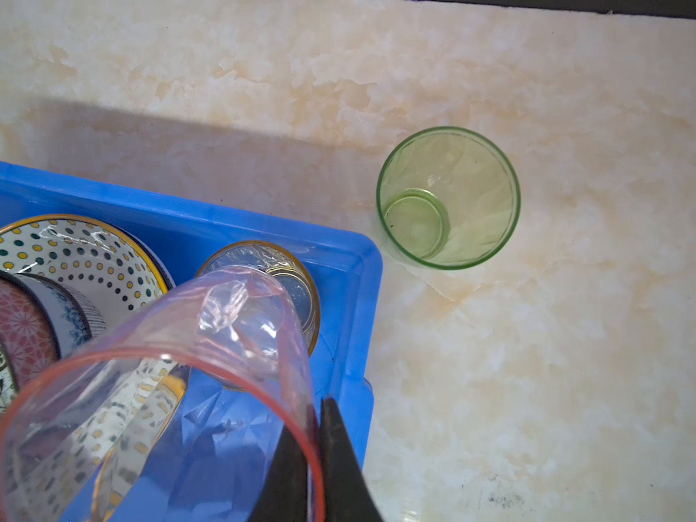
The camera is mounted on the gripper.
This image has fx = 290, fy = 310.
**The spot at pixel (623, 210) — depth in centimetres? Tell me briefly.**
Approximately 28.0 centimeters.

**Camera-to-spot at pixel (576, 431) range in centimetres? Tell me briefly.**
Around 26.3 centimeters.

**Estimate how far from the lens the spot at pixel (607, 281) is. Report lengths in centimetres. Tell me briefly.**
Around 27.4 centimeters.

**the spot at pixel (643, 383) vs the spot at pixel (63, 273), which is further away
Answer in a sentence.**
The spot at pixel (643, 383) is further away.

